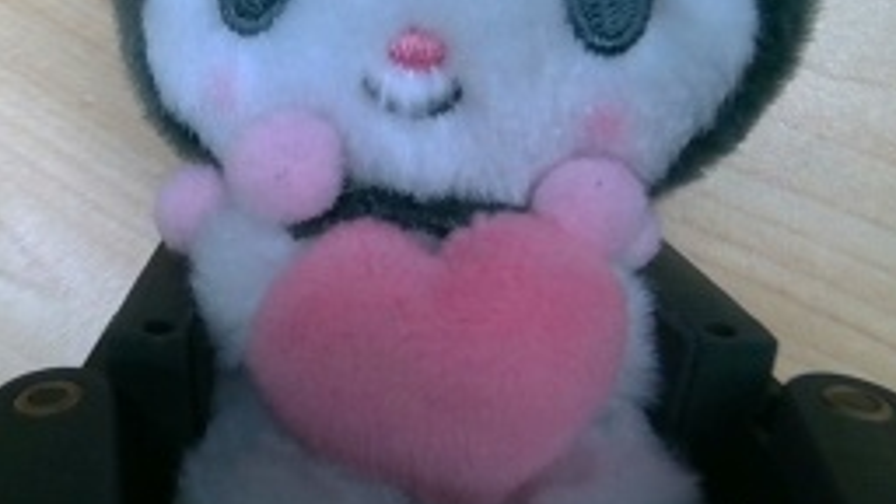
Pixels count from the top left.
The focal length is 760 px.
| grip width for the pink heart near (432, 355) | 0.031 meters |
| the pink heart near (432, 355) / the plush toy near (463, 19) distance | 0.031 meters |
